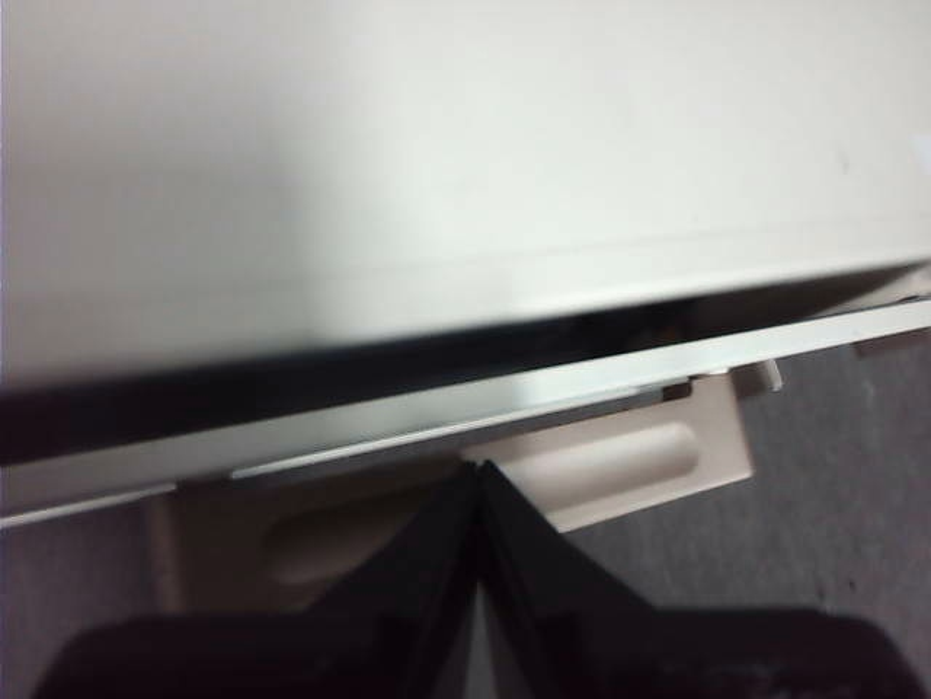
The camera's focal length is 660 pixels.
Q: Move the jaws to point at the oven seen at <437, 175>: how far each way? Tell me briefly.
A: Just 0.9 centimeters left and 5.8 centimeters up.
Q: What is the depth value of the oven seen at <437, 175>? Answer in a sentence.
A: It's 12.6 centimeters away.
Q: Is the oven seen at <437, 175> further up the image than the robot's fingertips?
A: Yes.
